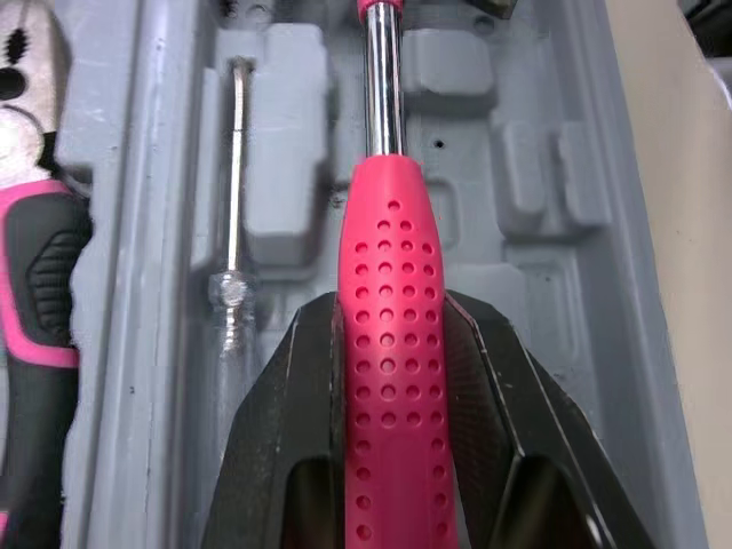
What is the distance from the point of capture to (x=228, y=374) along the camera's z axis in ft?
0.309

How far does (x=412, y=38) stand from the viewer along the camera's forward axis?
116 millimetres

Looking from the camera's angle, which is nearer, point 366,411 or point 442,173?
point 366,411

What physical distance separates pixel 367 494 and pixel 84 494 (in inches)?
2.02

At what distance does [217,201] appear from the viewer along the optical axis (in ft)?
0.330

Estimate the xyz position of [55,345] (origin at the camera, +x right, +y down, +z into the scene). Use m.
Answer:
(-0.062, 0.014, 0.089)

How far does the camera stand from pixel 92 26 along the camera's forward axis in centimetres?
10.5

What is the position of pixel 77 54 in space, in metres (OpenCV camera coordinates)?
(-0.068, -0.052, 0.104)

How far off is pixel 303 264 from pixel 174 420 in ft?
0.137

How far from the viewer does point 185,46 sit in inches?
4.11

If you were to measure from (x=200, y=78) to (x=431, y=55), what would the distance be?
5.8cm

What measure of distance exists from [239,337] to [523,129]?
87 mm

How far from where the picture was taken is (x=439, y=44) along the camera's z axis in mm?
117

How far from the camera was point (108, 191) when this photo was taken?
9.5cm

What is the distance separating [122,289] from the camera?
9.0 centimetres

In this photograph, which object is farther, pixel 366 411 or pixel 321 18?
pixel 321 18

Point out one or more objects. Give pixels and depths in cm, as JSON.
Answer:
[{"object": "pliers", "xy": [36, 286], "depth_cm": 9.1}, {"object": "hammer", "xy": [392, 228], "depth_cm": 8.9}]
